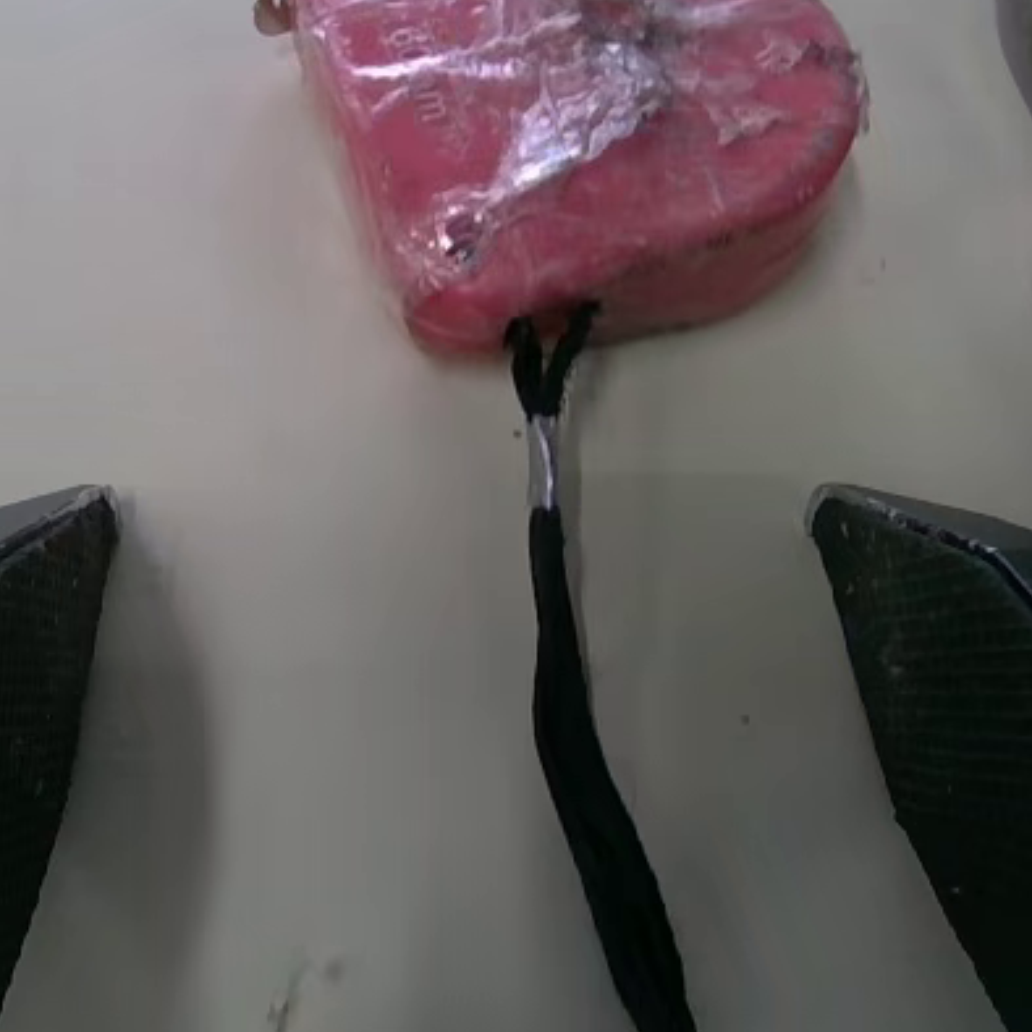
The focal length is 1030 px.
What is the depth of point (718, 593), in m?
0.10
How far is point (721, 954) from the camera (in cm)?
8.1
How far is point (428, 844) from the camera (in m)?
0.09
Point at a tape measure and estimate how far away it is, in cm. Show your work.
Position in the image: (582, 74)
Endpoints: (341, 157), (861, 72)
Apparent size = √((861 - 341)² + (157 - 72)²) = 527 px
Actual size ≈ 5.6 cm
Distance = focal length · actual size / apparent size = 1030 · 5.6 / 527 = 10.9 cm
